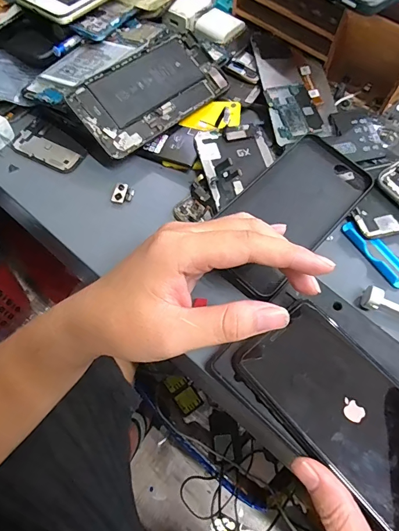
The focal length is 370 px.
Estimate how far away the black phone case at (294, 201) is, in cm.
31.5
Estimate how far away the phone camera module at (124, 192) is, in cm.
33.6
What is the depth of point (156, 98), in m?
0.352
